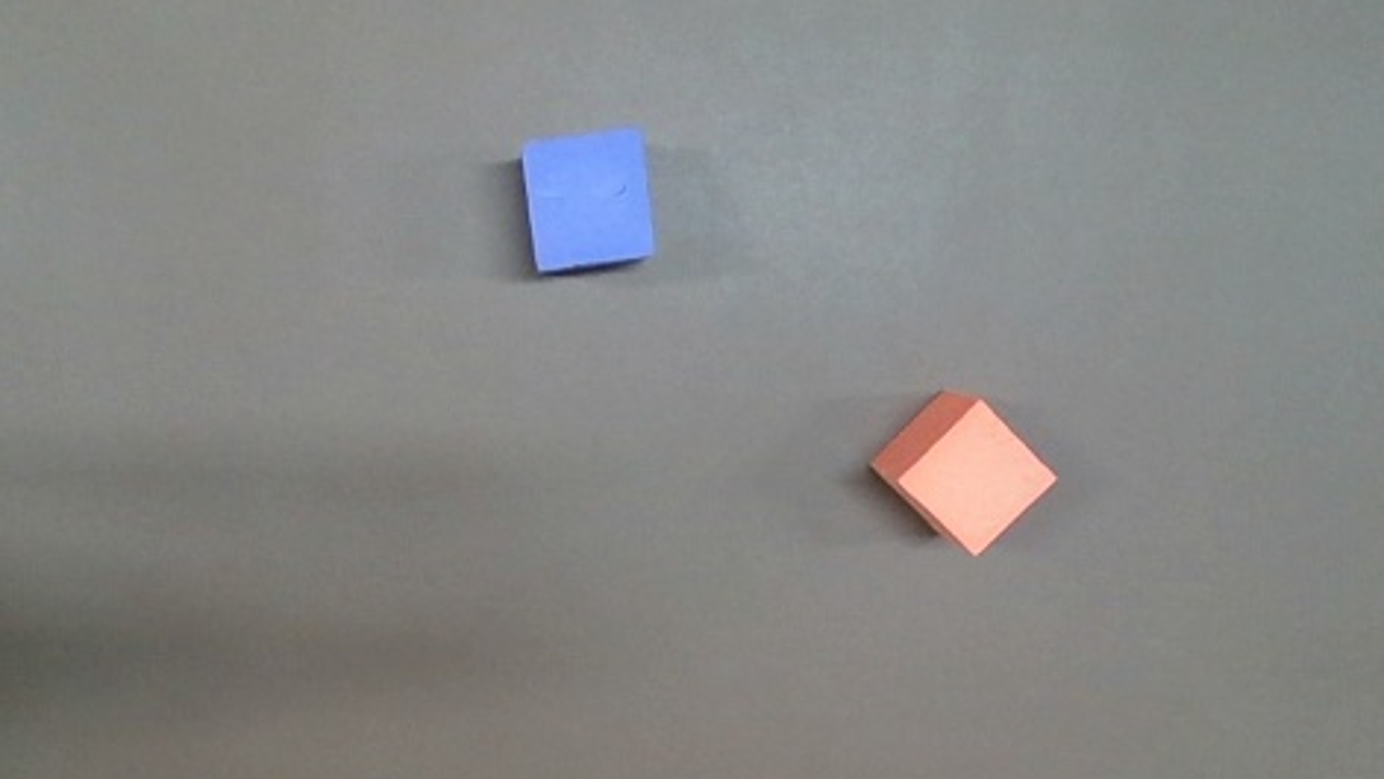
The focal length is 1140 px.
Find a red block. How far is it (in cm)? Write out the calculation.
Position in the image: (956, 462)
Edge pixels: (913, 420), (1013, 520)
Size in the image = sqrt((1013 - 913)^2 + (520 - 420)^2) = 141 px
Physical size: about 7.5 cm
Depth = focal length * physical size / size in the image = 1140 * 7.5 / 141 = 60.6 cm
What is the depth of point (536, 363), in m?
0.626
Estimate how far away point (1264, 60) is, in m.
0.601
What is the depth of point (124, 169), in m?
0.597
